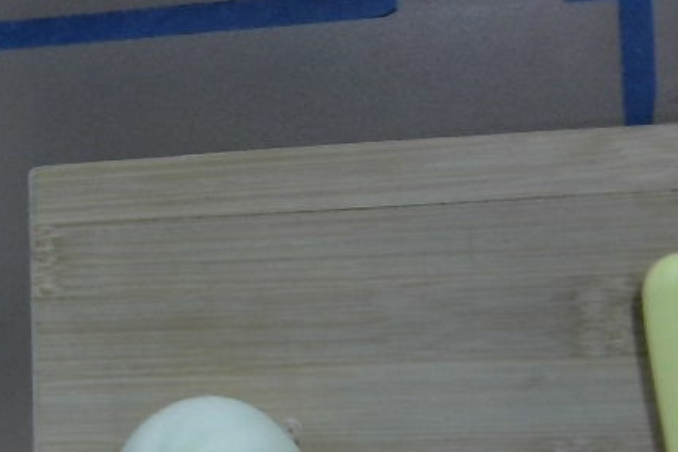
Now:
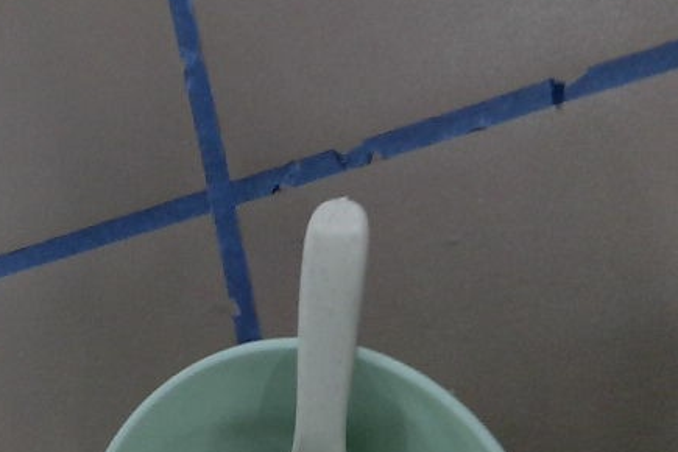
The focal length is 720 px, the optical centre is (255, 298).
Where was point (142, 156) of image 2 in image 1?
out of view
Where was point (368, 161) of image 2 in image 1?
out of view
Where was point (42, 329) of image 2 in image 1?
out of view
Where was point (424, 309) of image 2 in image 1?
out of view
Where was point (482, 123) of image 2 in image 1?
out of view
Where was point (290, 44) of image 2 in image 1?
out of view
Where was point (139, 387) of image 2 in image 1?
out of view
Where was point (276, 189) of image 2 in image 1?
out of view
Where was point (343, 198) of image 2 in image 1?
out of view
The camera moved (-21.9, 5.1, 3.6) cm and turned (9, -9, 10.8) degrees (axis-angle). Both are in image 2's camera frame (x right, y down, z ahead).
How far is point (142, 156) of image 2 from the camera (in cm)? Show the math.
Same point in image 1: out of view, so can't triangulate
Depth by eye ≈ 29.3 cm
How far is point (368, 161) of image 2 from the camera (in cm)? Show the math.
Same point in image 1: out of view, so can't triangulate
Depth by eye ≈ 26.4 cm
